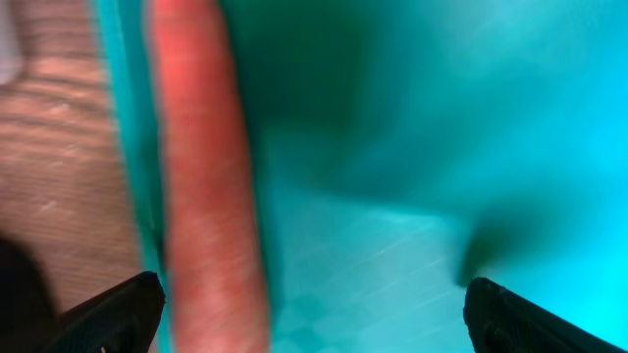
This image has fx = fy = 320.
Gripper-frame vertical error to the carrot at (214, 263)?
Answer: Up by 1.3 centimetres.
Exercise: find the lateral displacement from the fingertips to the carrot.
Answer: Left by 2.6 centimetres.
